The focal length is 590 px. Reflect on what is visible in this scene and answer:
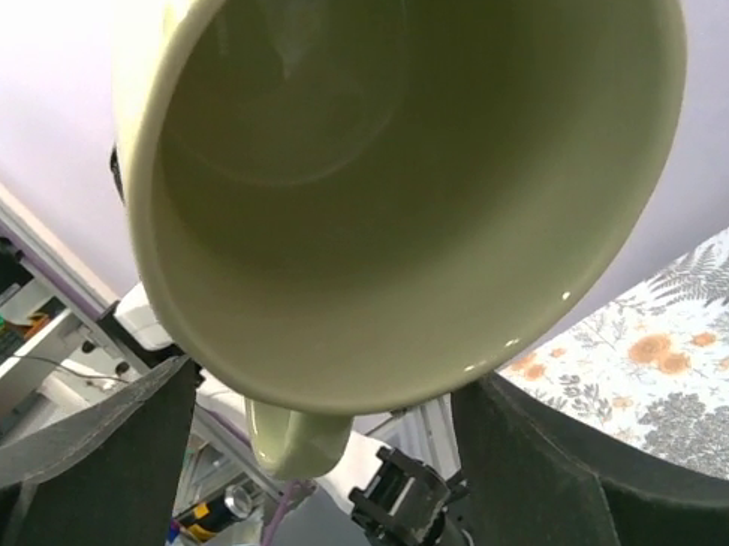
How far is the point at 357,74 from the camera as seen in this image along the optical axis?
156 mm

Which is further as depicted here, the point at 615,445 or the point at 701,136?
the point at 701,136

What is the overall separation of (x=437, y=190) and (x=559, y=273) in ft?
0.142

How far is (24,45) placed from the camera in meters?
0.684

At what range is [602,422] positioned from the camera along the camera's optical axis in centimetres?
61.8

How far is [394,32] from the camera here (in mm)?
152

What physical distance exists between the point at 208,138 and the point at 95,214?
0.685m

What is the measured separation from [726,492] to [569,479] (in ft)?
0.056

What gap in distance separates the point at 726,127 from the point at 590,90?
0.768 meters

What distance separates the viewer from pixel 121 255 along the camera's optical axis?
78.0 centimetres

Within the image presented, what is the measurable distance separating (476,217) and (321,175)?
51 mm

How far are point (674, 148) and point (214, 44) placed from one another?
0.747 metres

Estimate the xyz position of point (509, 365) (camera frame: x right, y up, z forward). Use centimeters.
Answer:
(19.5, -12.5, 80.2)

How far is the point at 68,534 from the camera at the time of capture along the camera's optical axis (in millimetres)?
73

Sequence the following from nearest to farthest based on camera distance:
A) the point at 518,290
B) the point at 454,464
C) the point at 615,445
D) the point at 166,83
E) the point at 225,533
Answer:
1. the point at 166,83
2. the point at 615,445
3. the point at 518,290
4. the point at 454,464
5. the point at 225,533

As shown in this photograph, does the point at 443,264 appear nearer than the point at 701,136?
Yes

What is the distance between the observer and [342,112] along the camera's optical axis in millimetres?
160

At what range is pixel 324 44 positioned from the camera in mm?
151

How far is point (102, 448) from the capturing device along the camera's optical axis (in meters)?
0.085

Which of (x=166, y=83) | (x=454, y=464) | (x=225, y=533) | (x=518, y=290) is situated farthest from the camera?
(x=225, y=533)

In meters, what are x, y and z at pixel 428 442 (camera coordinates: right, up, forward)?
(0.085, -0.226, 0.784)

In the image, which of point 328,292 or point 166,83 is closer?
point 166,83

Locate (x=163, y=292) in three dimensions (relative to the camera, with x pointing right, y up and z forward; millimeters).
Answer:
(-28, -3, 81)
